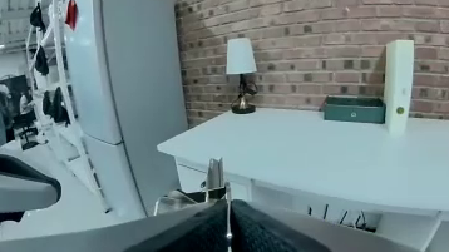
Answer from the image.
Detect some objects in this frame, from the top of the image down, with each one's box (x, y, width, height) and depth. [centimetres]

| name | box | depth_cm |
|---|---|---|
| table lamp | [226, 38, 31, 76] | 90.7 |
| dark green box | [322, 97, 63, 27] | 72.7 |
| white cabinet | [177, 163, 30, 29] | 67.6 |

